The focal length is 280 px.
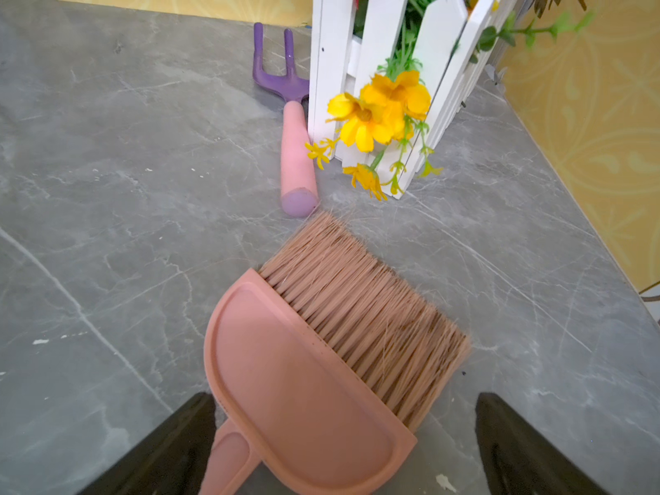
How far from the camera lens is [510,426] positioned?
0.077 m

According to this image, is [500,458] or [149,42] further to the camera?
[149,42]

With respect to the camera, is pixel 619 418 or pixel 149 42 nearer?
pixel 619 418

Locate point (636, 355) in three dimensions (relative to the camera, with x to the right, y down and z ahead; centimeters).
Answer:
(21.1, 6.9, 18.5)

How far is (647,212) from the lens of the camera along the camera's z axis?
0.859ft

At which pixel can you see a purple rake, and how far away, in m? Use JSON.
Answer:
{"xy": [291, 86], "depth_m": 0.268}

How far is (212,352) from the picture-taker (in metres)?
0.143

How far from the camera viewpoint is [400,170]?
197 millimetres

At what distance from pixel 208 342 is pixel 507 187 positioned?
0.273 meters

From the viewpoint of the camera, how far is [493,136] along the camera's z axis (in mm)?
294

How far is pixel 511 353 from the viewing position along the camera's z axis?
17.3cm

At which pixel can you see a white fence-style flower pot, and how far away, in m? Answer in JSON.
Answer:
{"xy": [366, 64], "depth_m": 0.167}

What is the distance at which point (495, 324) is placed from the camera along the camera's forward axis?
0.182 meters

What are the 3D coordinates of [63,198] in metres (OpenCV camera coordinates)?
(-0.172, -0.030, 0.184)

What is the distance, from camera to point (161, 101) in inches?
9.64

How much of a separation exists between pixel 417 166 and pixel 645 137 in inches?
9.74

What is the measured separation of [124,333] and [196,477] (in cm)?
9.3

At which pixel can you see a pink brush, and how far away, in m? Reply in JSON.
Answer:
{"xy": [309, 385], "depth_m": 0.143}

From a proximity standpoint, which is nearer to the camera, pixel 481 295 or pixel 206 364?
pixel 206 364

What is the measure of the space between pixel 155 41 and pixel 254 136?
0.166 meters
